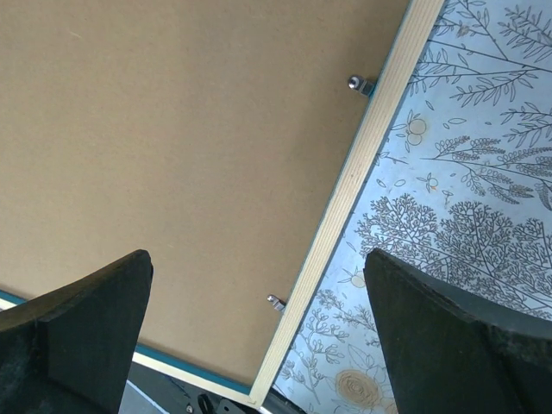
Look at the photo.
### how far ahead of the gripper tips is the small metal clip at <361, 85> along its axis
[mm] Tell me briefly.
About 118 millimetres.

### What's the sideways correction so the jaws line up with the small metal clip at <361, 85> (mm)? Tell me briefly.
Probably 61 millimetres right.

